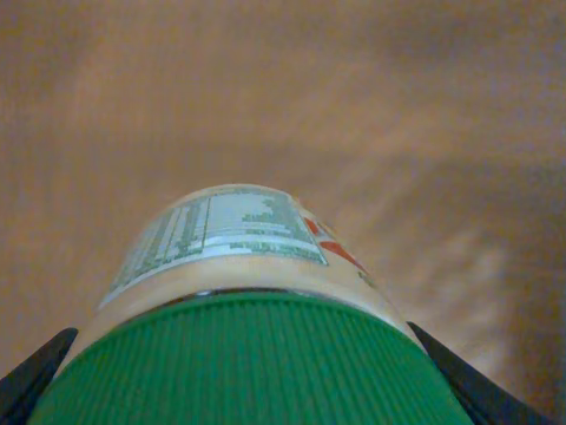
**Question:** Locate the green-lidded jar with one point.
**Answer:** (226,253)

